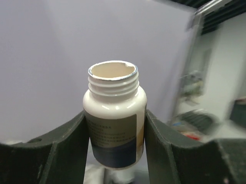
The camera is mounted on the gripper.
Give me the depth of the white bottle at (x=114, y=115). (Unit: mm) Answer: 99 mm
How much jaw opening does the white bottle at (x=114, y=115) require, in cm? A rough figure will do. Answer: 4 cm
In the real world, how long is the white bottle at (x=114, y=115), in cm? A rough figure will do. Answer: 9 cm
